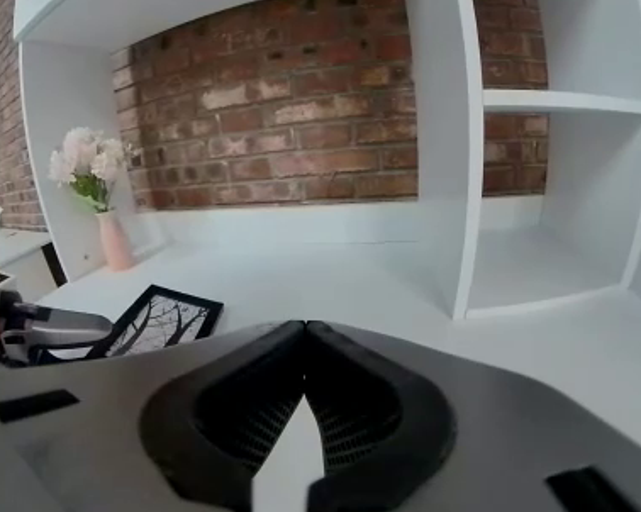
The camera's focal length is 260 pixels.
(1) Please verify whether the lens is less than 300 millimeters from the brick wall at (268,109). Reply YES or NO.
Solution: NO
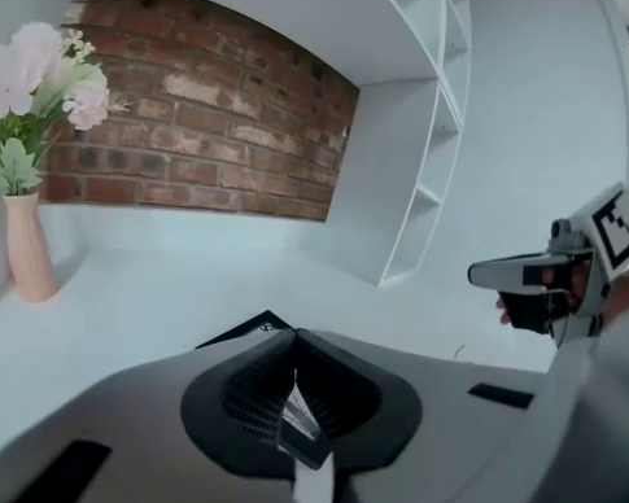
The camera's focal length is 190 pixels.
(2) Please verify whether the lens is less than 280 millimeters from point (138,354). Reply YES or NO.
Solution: YES
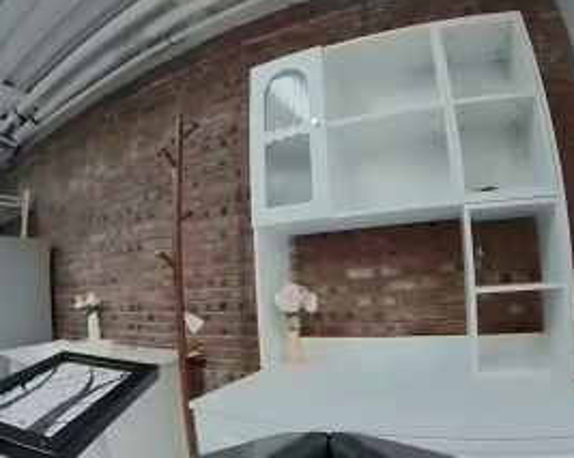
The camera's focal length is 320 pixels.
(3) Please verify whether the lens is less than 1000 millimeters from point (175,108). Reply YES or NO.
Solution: NO
